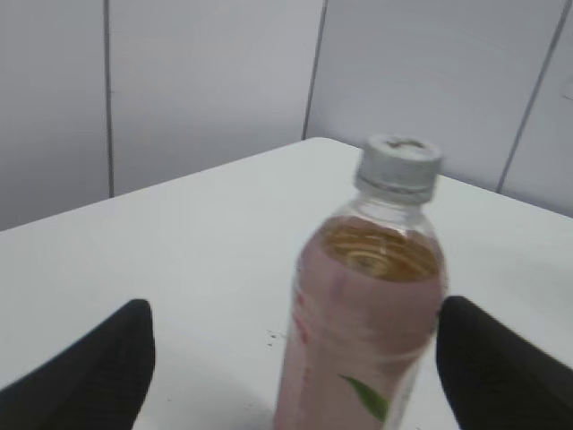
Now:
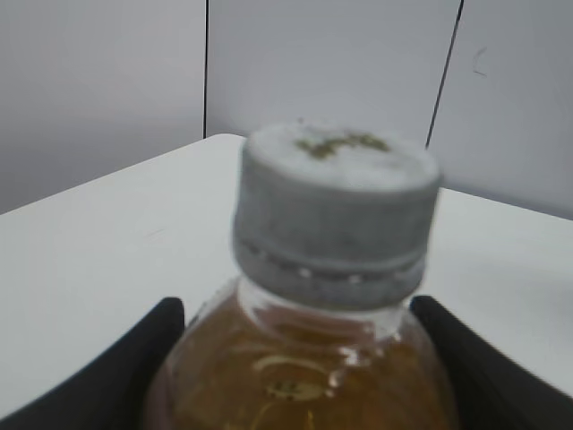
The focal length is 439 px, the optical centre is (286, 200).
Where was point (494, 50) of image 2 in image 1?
out of view
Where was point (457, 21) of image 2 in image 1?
[549, 51]
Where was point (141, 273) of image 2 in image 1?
[254, 238]
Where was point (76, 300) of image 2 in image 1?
[209, 249]
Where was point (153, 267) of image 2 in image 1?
[262, 235]
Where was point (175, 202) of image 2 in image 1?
[280, 190]
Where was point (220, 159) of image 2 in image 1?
[317, 159]
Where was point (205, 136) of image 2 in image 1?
[304, 138]
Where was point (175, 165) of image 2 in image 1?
[280, 160]
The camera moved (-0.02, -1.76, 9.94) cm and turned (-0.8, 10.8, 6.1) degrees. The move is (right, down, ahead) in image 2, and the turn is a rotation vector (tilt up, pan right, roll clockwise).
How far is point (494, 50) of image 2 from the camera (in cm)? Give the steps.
In image 1: out of view, so can't triangulate
Depth by eye ≈ 55.2 cm
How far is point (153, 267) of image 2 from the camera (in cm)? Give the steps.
In image 1: (262, 235)
Lens distortion: small
Corrected for the turn = (262, 235) rotated by (0.8, -10.8, -6.1) degrees = (181, 237)
Disparity in y = 237 − 267 = -30 px
Pixels from centre = 237 − 200 = 37 px
Depth = (focal length × move down − pixels from centre × move ahead) / disparity = (439 × (-1.76) − 37 × 9.94) / (-30) = (-772.64 − 367.78) / (-30) = -1140.42 / (-30) = 38.0 cm
